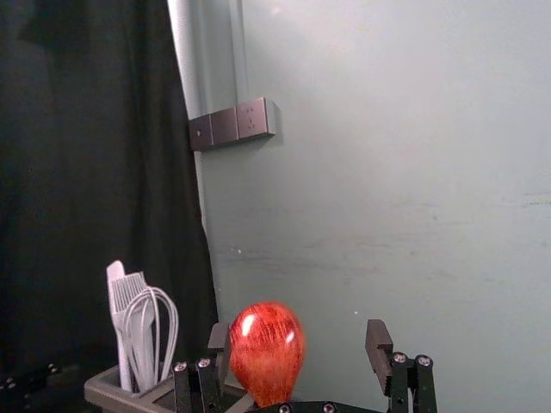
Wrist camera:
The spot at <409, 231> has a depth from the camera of 70 cm.
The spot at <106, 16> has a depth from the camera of 86 cm.
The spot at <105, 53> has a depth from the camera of 85 cm.
